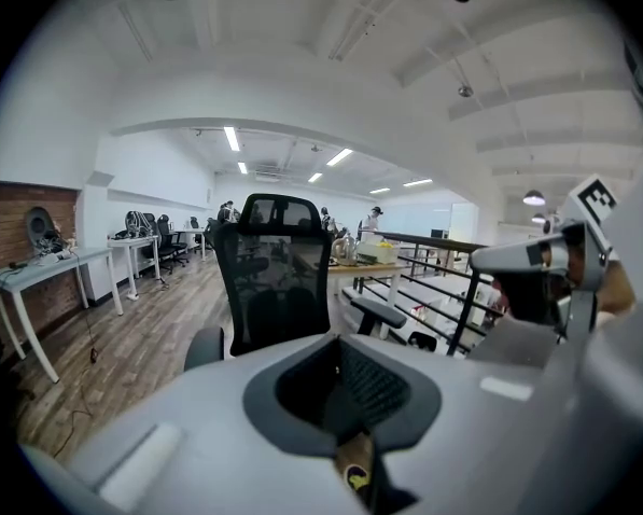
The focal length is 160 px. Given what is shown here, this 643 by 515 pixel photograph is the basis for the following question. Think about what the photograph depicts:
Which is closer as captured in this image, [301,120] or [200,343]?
[200,343]

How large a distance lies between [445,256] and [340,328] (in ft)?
10.602

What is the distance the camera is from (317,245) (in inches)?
30.58

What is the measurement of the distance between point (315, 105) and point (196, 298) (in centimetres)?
287.9

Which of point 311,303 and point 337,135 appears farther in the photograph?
point 337,135

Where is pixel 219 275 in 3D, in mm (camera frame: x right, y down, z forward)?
(-1965, 347, 2863)

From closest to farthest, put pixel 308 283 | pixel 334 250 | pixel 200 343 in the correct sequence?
1. pixel 200 343
2. pixel 308 283
3. pixel 334 250

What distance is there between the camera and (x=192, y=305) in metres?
1.708

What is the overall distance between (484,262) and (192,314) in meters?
2.258

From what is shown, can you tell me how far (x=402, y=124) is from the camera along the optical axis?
1928mm

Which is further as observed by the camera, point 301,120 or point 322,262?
point 301,120

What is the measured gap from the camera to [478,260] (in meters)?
0.129

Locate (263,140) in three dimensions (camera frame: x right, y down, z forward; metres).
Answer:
(-1.637, -3.173, 3.749)

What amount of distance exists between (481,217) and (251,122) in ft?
19.796

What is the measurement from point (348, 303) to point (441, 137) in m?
3.596

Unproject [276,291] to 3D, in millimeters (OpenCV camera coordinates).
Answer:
(-196, 147, 687)

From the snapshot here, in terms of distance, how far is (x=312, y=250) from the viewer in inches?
30.21

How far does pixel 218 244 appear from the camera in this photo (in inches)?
22.51

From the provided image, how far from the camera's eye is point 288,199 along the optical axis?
26.96 inches

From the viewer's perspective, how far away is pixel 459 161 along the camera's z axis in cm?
257.8

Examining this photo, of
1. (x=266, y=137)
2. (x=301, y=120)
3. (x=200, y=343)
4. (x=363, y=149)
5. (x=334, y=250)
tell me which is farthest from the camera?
(x=266, y=137)

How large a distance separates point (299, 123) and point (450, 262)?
4239 millimetres

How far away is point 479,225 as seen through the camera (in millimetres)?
3578
